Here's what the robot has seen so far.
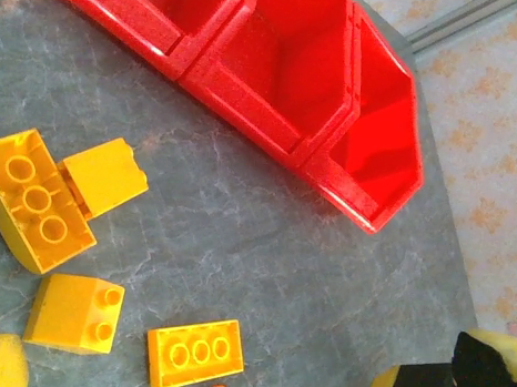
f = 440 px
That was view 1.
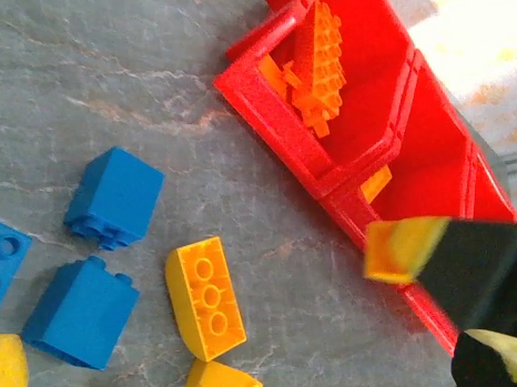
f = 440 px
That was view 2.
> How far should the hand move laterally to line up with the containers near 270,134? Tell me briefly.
Just about 2.3cm to the right.
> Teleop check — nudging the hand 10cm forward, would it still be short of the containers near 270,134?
Yes.
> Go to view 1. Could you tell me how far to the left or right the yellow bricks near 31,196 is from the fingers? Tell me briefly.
Looks like 9.8cm to the left.
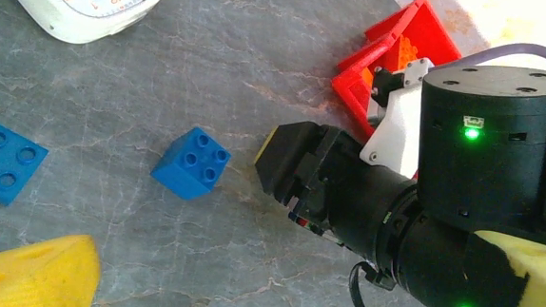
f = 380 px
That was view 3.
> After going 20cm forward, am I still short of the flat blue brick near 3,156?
No.
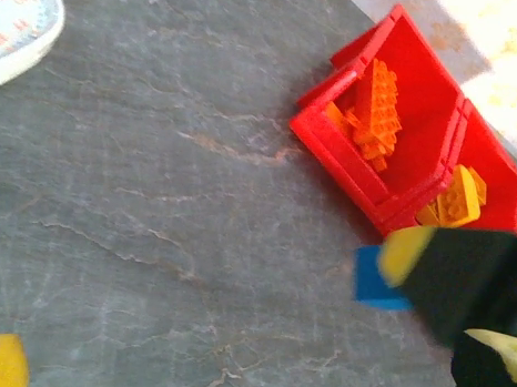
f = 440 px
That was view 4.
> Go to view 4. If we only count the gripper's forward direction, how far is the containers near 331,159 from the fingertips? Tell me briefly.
I'd say 26.8cm.
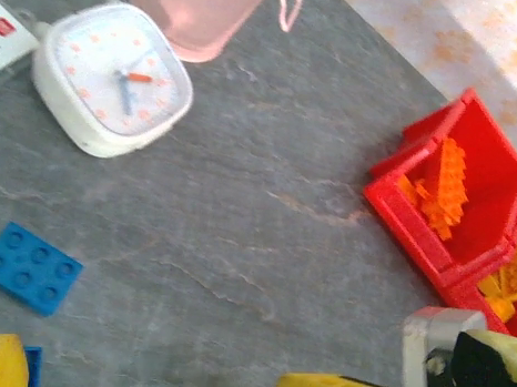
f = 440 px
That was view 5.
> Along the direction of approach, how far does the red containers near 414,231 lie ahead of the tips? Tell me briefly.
I'd say 27.6cm.
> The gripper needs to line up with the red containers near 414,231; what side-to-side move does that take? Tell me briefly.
It's 16.2cm to the right.
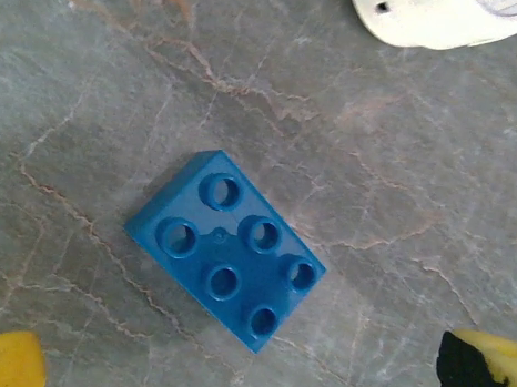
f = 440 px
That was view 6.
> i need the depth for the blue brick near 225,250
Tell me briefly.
Looks like 11.3cm.
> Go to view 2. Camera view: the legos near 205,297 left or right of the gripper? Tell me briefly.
Left, no doubt.
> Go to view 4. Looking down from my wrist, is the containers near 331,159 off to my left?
No.
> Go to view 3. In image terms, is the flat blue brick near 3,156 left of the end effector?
Yes.
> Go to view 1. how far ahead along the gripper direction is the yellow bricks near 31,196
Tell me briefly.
11.5cm from the fingertips.
